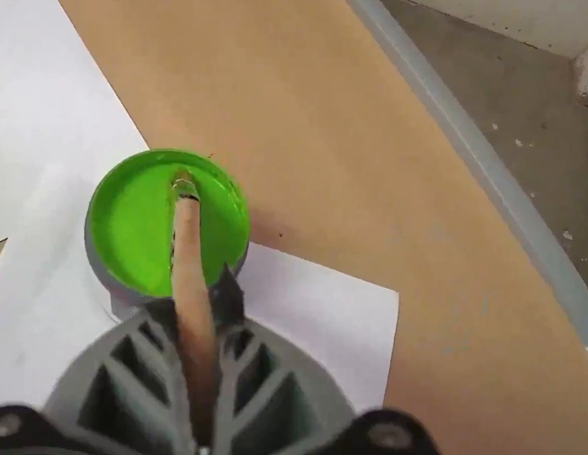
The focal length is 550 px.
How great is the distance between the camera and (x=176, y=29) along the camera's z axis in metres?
0.359

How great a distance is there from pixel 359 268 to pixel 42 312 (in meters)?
0.178

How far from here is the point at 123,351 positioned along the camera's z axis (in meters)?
0.102

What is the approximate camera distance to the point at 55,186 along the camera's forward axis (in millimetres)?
292

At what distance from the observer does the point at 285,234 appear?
12.61 inches

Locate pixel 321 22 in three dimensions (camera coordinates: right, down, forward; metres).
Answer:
(0.024, -0.151, 0.394)

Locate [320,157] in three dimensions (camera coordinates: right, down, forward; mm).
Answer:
(18, -44, 347)

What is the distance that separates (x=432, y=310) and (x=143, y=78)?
227mm

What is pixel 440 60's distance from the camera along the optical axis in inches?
58.91

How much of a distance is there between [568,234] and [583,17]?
63.1cm

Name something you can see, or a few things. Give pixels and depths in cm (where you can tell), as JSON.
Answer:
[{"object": "brush", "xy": [196, 270]}, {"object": "paint", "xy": [138, 238], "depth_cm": 21.9}]

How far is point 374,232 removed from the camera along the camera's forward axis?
336mm

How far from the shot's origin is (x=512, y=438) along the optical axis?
31.1 centimetres

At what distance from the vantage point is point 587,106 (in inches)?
62.26

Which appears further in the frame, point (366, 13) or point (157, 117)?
point (366, 13)

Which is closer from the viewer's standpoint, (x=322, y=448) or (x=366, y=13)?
(x=322, y=448)

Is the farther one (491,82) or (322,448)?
(491,82)

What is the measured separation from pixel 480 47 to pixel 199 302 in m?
1.634
